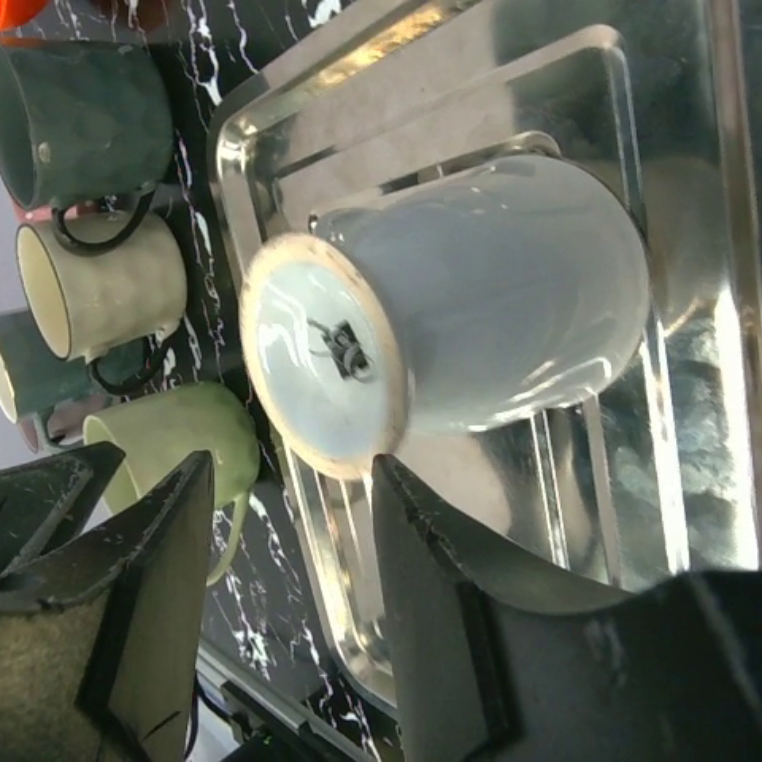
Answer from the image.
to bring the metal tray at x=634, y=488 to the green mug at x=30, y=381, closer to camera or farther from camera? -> farther
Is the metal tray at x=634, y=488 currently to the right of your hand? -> Yes
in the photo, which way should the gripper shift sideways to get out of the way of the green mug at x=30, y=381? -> right
